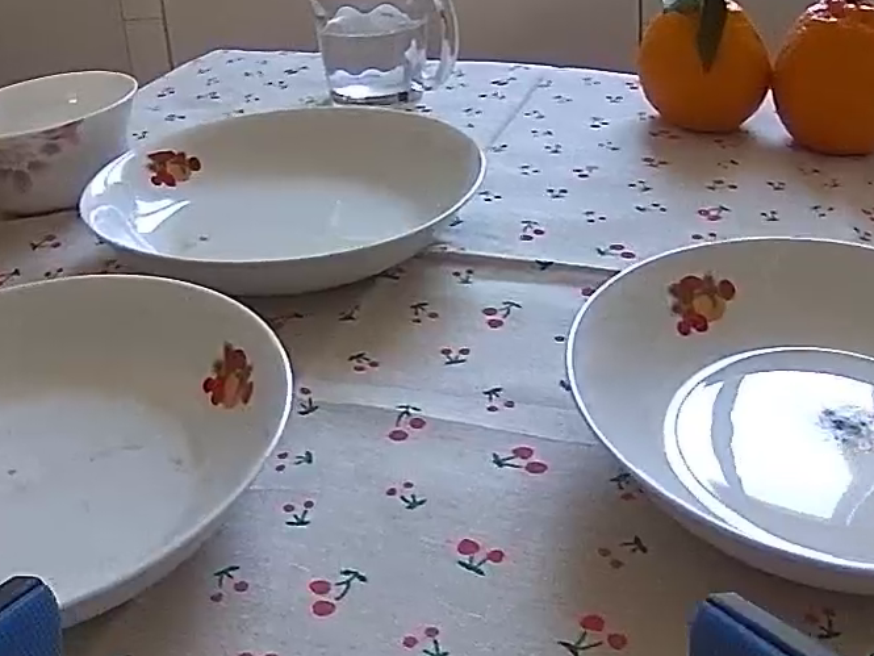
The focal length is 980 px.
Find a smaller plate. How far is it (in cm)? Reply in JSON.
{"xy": [313, 197], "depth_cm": 48.6}
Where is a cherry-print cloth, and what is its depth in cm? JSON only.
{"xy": [429, 643], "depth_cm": 24.4}
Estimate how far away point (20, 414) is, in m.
0.332
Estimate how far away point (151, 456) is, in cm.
30.8
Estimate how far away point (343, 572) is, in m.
0.268
